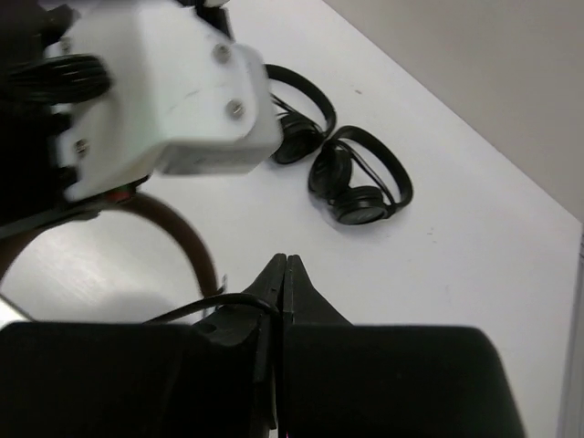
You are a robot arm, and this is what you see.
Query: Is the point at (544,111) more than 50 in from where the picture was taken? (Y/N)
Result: N.
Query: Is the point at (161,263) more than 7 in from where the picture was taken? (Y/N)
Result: Y.
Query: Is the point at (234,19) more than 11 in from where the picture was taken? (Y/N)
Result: Y.
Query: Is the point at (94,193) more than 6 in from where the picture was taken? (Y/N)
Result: N.
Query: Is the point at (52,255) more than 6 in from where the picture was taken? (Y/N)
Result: Y.
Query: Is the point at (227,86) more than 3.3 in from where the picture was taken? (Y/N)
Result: Y.
